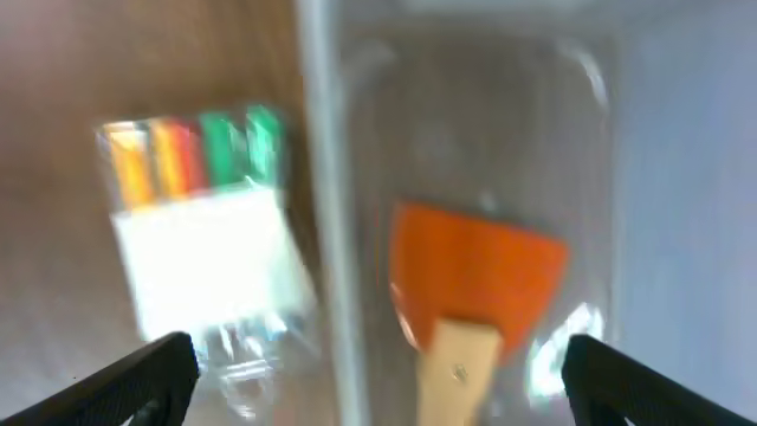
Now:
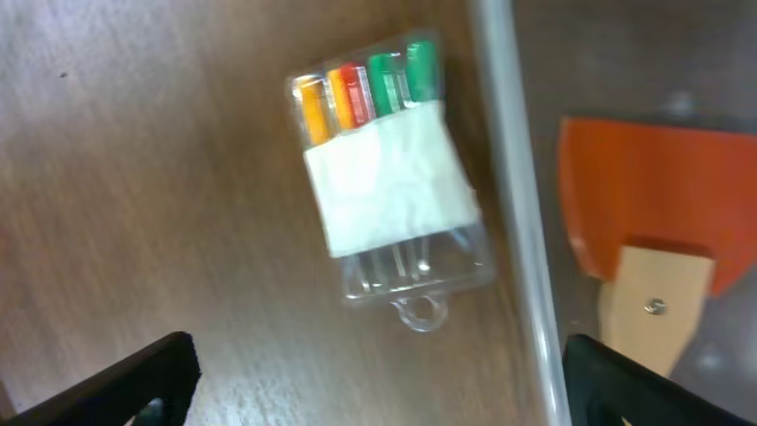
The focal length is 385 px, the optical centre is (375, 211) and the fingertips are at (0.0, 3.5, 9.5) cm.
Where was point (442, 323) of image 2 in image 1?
[269, 406]
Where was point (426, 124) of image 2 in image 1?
[264, 210]
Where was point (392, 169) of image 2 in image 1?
[222, 252]
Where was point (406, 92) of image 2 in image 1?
[245, 170]
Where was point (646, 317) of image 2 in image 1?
[452, 383]
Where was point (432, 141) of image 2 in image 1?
[268, 225]
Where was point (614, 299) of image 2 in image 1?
[427, 368]
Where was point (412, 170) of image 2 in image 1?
[245, 255]
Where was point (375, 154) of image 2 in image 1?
[202, 233]
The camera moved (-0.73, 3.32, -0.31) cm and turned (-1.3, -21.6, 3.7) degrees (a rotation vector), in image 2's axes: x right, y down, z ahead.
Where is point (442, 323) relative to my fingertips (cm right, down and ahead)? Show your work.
Match in image 1: (269, 406)
Lens distortion: small
Corrected for the turn = (269, 406) rotated by (1.3, 21.6, -3.7) degrees = (429, 392)
Parallax in y = 392 - 323 = 69 px
Pixels from centre = 392 - 211 = 181 px
Depth = (focal length · move down - pixels from centre · move ahead) / parallax = (385 · 3.32 - 181 · (-0.31)) / 69 = (1278.2 - (-56.11)) / 69 = 1334.31 / 69 = 19.3 cm
Right of the camera = (x - centre x) · depth / focal length = (442 - 375) · 19.3 / 385 = 3.4 cm
Down from the camera = (y - centre y) · depth / focal length = (323 - 211) · 19.3 / 385 = 5.6 cm
From the fingertips = (right, down, depth) - fingertips = (3.4, 5.6, 19.3) - (0.0, 3.5, 9.5) = (3.4, 2.1, 9.8) cm
Between the fingers? no
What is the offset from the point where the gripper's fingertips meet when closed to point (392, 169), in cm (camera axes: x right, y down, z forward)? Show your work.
Match in image 1: (222, 252)
Lens distortion: small
Corrected for the turn = (222, 252) rotated by (1.3, 21.6, -3.7) degrees = (377, 245)
Parallax in y = 245 - 169 = 76 px
Pixels from centre = 245 - 211 = 34 px
Depth = (focal length · move down - pixels from centre · move ahead) / parallax = (385 · 3.32 - 34 · (-0.31)) / 76 = (1278.2 - (-10.54)) / 76 = 1288.74 / 76 = 17.0 cm
Right of the camera = (x - centre x) · depth / focal length = (392 - 375) · 17.0 / 385 = 0.8 cm
Down from the camera = (y - centre y) · depth / focal length = (169 - 211) · 17.0 / 385 = -1.9 cm
From the fingertips = (right, down, depth) - fingertips = (0.8, -1.9, 17.0) - (0.0, 3.5, 9.5) = (0.8, -5.4, 7.5) cm
Between the fingers? no
